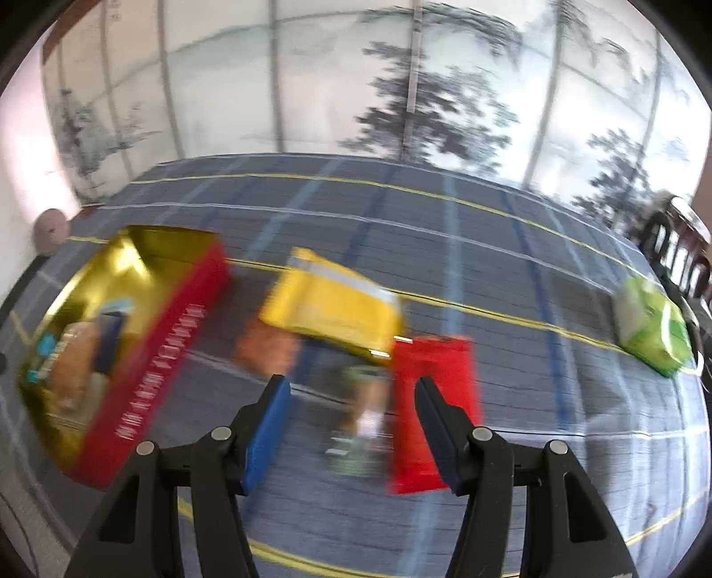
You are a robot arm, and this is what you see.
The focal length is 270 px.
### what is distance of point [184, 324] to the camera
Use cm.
Somewhere near 17.9 cm.

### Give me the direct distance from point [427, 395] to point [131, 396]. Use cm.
~17.9 cm

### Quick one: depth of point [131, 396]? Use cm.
It's about 13.0 cm away.

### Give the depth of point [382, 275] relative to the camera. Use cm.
25.1 cm, roughly.

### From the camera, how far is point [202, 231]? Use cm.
The depth is 21.3 cm.

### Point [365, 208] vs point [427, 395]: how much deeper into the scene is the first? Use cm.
Something like 23.6 cm.

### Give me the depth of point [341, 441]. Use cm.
Estimated at 15.4 cm.

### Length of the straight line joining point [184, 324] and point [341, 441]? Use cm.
~14.1 cm

